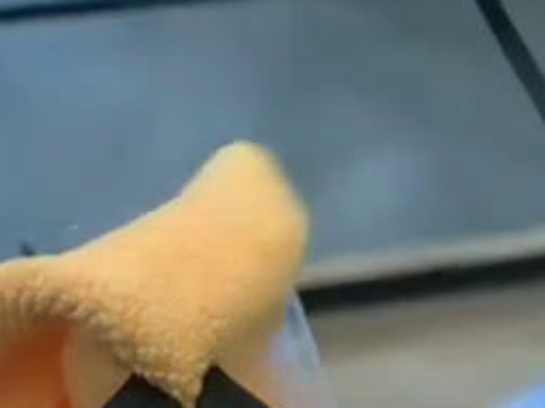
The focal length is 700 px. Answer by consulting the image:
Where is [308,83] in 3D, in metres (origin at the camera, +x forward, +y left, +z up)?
(1.894, -0.079, 0.306)

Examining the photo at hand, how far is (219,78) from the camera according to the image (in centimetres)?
185.0

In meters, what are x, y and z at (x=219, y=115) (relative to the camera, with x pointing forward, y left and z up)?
(1.779, 0.138, 0.218)

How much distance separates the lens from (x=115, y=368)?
97 millimetres

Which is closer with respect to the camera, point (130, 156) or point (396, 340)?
point (396, 340)

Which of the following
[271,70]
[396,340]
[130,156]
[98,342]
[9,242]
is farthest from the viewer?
[271,70]

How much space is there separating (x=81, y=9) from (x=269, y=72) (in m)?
0.545

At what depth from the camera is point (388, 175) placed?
1771 millimetres

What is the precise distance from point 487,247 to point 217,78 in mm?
1354

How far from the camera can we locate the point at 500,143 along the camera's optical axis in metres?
1.901

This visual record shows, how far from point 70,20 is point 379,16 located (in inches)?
33.41

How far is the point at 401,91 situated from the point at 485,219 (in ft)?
1.328

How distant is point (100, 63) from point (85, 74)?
5.3 centimetres

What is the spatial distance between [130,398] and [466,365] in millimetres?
475

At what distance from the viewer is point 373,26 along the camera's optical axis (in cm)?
205.9

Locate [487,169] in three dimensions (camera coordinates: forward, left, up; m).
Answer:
(1.843, -0.498, 0.076)

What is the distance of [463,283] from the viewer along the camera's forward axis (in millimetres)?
565

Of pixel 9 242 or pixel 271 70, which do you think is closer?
pixel 9 242

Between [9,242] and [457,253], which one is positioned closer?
[457,253]

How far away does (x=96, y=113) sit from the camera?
1.715 m

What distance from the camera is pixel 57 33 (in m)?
1.846

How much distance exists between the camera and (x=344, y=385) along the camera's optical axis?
1.640ft

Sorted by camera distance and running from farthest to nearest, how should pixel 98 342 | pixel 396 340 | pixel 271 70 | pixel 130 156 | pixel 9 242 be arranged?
pixel 271 70, pixel 130 156, pixel 9 242, pixel 396 340, pixel 98 342
